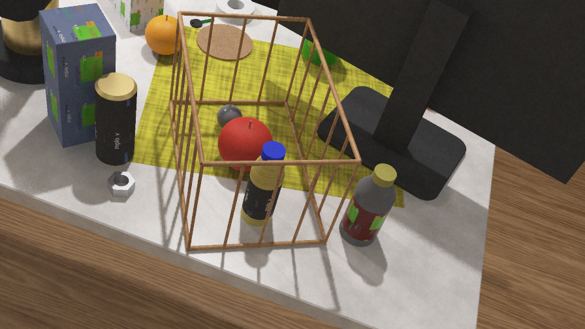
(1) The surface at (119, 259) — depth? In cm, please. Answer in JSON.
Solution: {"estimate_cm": 184.0}
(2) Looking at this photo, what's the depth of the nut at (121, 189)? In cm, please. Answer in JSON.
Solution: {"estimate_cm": 86.7}
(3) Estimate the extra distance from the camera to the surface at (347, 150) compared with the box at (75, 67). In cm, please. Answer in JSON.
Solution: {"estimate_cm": 19.8}
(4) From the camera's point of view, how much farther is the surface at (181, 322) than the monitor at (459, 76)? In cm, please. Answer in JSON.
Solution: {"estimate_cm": 82.0}
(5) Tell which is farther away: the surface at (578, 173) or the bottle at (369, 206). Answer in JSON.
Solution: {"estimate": "surface at (578, 173)"}
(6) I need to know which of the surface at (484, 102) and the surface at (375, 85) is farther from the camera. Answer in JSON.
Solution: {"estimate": "surface at (375, 85)"}
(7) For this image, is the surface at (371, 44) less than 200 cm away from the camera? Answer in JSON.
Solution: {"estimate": true}
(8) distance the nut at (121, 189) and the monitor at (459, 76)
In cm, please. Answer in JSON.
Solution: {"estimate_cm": 50.0}
